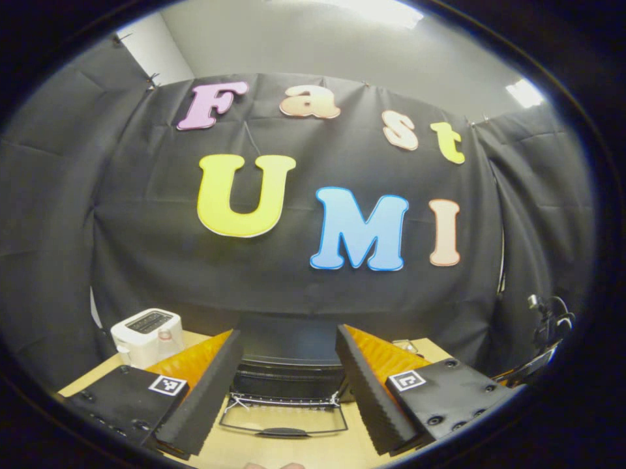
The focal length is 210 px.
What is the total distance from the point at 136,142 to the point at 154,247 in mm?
579

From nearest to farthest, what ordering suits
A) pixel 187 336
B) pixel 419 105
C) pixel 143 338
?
pixel 143 338, pixel 187 336, pixel 419 105

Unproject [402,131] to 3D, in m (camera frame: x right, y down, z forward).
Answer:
(0.435, -0.540, 0.802)

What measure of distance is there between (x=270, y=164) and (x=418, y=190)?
0.611 metres

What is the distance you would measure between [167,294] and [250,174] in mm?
606

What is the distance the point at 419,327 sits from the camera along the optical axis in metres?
0.754

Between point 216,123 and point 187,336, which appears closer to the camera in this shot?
point 187,336

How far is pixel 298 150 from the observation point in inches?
28.70

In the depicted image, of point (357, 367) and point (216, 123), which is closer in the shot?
point (357, 367)

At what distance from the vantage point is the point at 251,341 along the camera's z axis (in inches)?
15.97

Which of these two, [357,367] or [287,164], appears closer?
[357,367]

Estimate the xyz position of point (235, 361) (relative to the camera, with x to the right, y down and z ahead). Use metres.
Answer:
(-0.051, 0.103, 0.115)

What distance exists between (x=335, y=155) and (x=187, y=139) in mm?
612

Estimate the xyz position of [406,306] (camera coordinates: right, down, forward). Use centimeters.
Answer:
(38.9, 32.3, 74.1)

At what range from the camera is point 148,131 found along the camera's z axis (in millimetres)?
618

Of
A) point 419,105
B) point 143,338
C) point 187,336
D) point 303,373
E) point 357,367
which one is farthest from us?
point 419,105

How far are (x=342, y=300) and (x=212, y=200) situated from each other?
23.94 inches

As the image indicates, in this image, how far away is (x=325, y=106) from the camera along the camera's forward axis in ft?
2.502

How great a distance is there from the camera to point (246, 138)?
707 mm

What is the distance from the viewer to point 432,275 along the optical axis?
2.500ft

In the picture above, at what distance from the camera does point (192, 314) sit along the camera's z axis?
2.053ft

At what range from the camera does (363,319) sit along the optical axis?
2.347 ft

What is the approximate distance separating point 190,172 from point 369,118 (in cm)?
79.9
